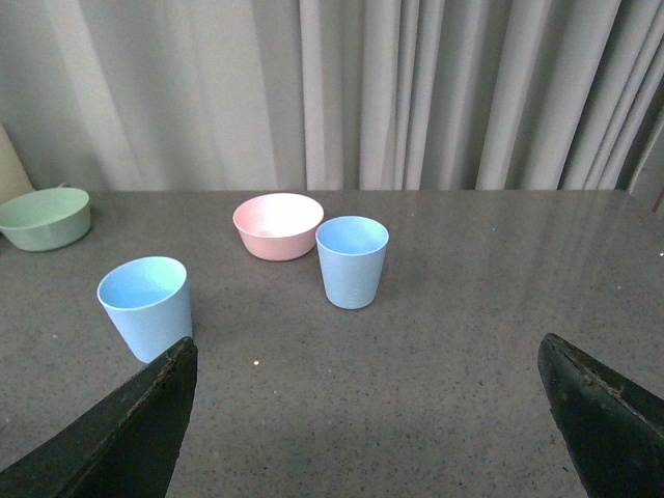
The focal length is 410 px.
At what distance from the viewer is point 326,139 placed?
659mm

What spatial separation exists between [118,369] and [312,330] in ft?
0.626

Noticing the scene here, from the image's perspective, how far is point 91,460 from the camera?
0.062 meters

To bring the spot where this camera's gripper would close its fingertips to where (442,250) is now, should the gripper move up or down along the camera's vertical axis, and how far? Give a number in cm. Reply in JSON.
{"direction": "up", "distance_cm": 2.7}

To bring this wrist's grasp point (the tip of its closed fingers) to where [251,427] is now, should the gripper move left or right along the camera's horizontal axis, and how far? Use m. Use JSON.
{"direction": "left", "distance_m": 0.074}

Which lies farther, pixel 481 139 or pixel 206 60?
pixel 481 139

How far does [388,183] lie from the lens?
28.02 inches

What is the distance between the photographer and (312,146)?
67.3 centimetres

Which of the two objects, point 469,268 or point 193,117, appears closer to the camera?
point 469,268

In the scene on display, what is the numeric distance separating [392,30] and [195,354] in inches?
22.38

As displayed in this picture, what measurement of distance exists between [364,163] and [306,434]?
478mm

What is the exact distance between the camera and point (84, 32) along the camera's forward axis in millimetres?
576

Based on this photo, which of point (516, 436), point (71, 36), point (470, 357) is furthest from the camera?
point (71, 36)

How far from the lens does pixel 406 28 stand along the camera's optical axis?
21.79 inches

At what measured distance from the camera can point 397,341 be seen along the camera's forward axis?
0.421m

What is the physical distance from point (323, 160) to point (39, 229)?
0.418m

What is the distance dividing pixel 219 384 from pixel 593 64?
642 millimetres

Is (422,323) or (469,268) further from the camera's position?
(469,268)

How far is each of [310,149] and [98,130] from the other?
348mm

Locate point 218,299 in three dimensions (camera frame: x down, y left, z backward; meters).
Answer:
(0.053, 0.132, -0.480)

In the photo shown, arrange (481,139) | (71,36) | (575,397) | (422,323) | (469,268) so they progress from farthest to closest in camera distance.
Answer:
(481,139)
(71,36)
(469,268)
(422,323)
(575,397)

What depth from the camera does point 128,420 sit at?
7.1cm

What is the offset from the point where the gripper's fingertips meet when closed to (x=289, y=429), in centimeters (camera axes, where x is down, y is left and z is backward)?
(12.2, 4.3, -23.9)

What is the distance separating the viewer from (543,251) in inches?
22.05

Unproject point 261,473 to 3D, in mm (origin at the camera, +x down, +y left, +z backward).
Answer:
(165, 53, -308)

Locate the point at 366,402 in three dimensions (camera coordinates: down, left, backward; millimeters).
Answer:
(130, -30, -361)

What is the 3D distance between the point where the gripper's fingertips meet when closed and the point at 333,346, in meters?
0.324
